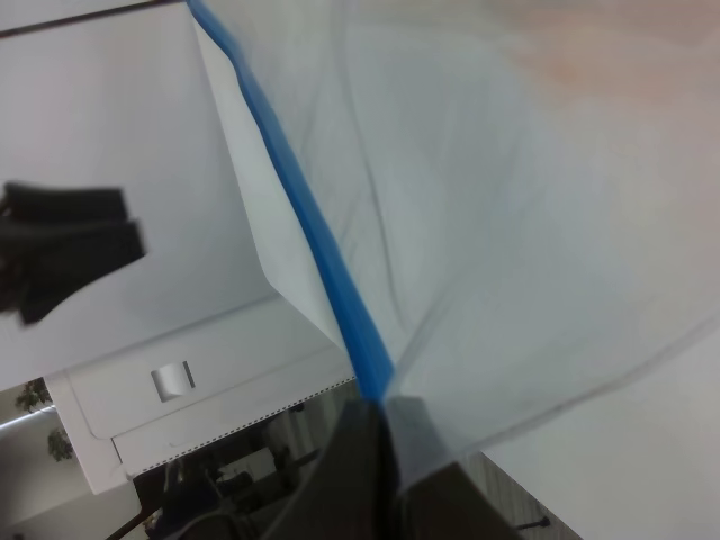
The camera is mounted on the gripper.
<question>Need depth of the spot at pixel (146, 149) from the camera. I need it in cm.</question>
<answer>74.0cm</answer>
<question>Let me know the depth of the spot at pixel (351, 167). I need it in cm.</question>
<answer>43.1cm</answer>
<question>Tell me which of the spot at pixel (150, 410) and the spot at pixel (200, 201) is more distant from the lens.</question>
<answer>the spot at pixel (150, 410)</answer>
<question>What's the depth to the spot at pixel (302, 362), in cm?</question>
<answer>135.2cm</answer>
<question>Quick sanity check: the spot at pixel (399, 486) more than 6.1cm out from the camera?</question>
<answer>yes</answer>
